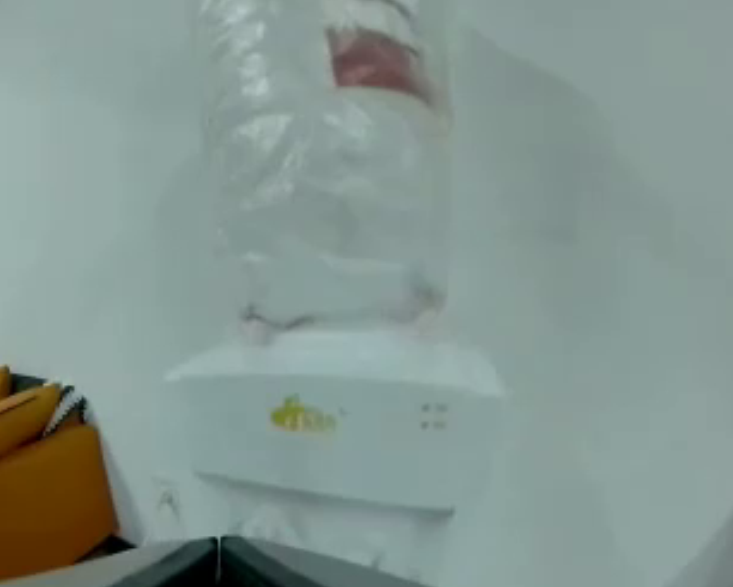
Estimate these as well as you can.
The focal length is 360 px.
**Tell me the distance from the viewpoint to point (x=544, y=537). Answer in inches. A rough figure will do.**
Approximately 23 inches.

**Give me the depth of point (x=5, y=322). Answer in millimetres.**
The depth is 853 millimetres.

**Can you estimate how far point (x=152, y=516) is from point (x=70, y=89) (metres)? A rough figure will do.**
I get 1.27 metres.

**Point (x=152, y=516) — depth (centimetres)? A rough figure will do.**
The depth is 80 centimetres.

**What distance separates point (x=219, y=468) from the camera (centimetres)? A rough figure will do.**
32 centimetres from the camera.

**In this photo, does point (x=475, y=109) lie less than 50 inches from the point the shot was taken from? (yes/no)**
yes

